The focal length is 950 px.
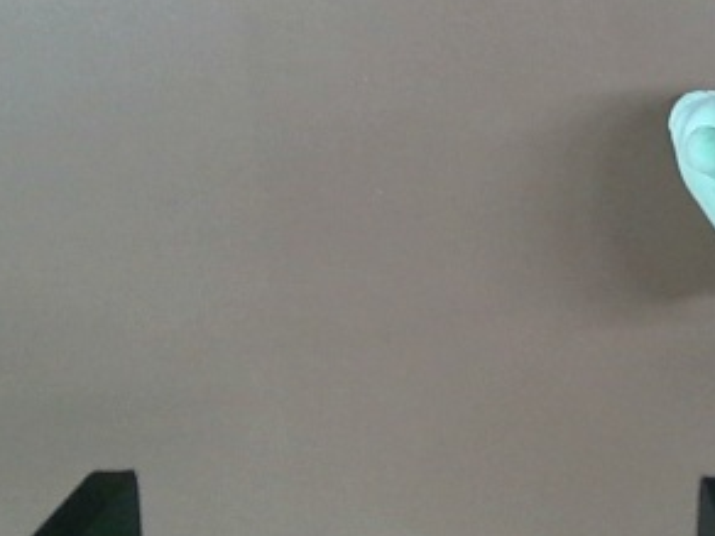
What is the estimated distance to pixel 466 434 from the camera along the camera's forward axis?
2.018ft

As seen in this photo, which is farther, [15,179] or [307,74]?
[15,179]

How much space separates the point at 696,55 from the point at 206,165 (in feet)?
1.001

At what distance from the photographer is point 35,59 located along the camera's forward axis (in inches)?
23.48

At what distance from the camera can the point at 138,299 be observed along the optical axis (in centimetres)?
62.4

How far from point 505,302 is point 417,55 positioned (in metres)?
0.162

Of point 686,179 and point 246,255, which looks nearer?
point 686,179

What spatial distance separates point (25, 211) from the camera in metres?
0.621

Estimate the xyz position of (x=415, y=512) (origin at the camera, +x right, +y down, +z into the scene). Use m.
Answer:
(0.039, 0.156, 0.633)

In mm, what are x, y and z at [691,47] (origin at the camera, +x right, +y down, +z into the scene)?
(199, -131, 535)

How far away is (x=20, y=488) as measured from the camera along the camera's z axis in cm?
66.7

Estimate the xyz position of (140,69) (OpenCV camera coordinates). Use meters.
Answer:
(-0.130, -0.121, 0.588)

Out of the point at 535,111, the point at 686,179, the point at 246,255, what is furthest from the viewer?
the point at 246,255

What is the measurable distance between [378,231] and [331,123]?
0.072 meters

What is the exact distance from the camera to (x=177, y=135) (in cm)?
59.5

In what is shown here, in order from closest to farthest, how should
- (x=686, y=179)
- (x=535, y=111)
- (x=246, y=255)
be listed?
1. (x=686, y=179)
2. (x=535, y=111)
3. (x=246, y=255)

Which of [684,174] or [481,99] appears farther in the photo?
[481,99]

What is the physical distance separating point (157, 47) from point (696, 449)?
0.418 m

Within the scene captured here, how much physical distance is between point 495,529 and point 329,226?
225mm

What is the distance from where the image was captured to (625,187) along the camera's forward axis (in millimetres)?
561

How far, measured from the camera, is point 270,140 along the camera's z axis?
587 millimetres

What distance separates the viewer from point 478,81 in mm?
559

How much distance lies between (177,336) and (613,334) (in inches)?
10.78
